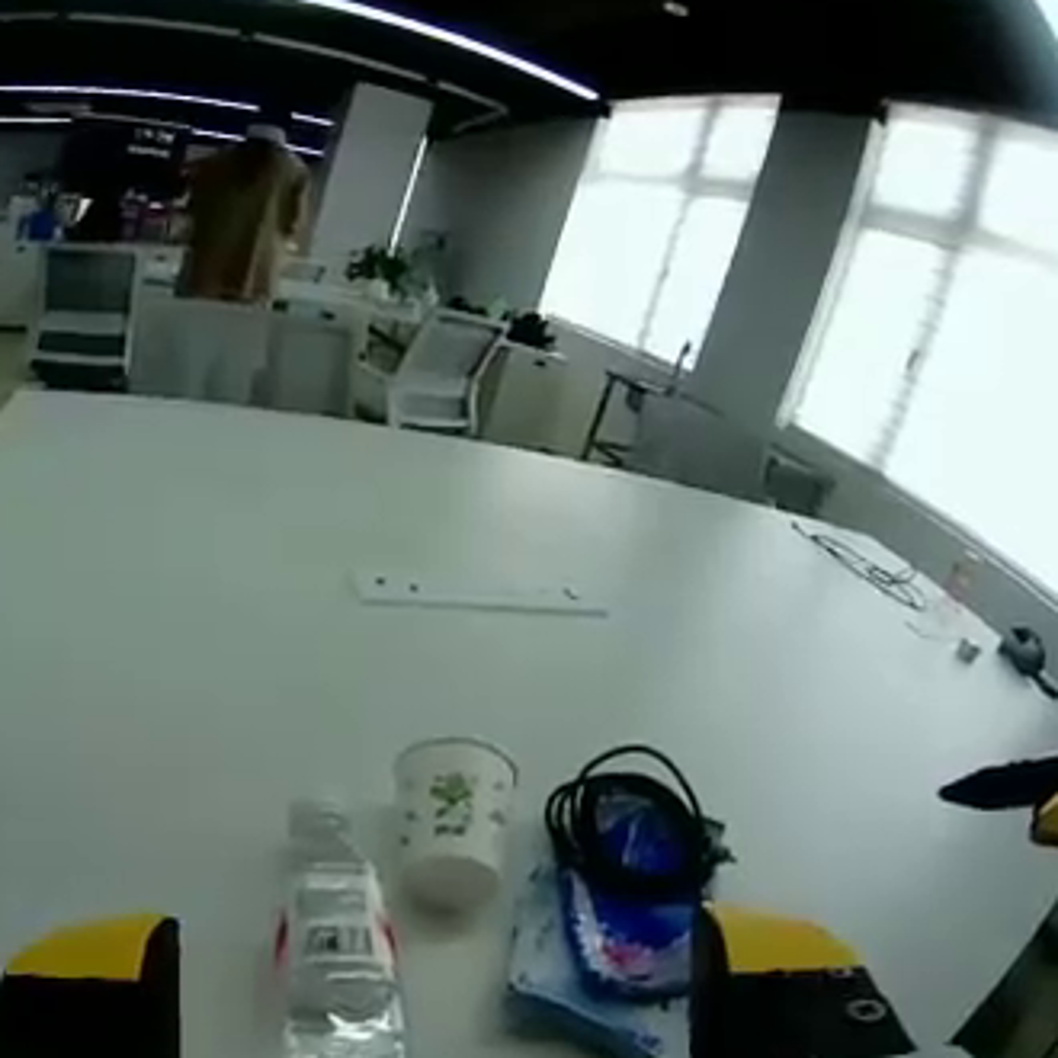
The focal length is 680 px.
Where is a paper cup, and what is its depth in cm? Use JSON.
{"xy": [456, 783], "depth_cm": 36.2}
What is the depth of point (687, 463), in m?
2.017
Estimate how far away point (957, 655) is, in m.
1.113
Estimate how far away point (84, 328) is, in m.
2.265
